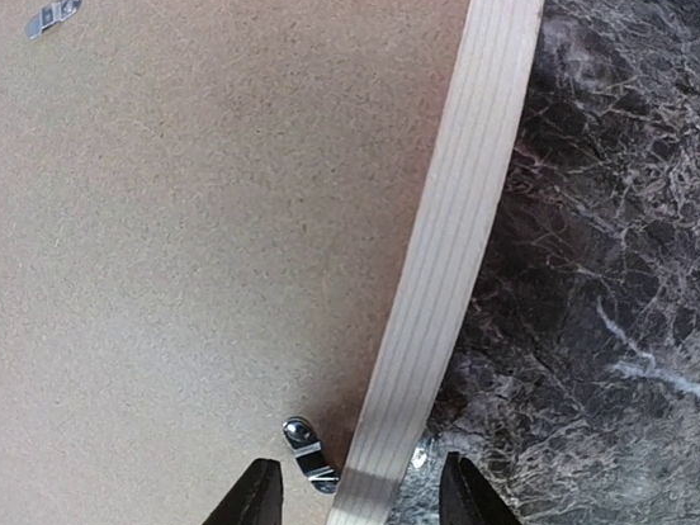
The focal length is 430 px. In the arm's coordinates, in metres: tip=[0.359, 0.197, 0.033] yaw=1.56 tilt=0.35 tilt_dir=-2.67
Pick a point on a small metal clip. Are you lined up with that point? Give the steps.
Small metal clip: pixel (57, 10)
Spot straight below the gripper: (364, 470)
Gap right in the picture ≈ -0.097 m
Gap up in the picture ≈ 0.130 m
Picture right, in the arm's axes = (cos(yaw), sin(yaw)) = (cos(1.56), sin(1.56)) = (0.011, 1.000)
Picture up, in the arm's axes = (-sin(yaw), cos(yaw)) = (-1.000, 0.011)
Move = gap right × picture right + gap up × picture up = -0.097 × (0.011, 1.000) + 0.130 × (-1.000, 0.011) = (-0.131, -0.096) m
Goal = tip + move = (0.359, 0.197) + (-0.131, -0.096) = (0.228, 0.101) m
Distance to move = √((-0.131)² + (-0.096)²) = 0.162 m
Lined up (within 0.02 m)? 0.162 ≥ 0.02, so no
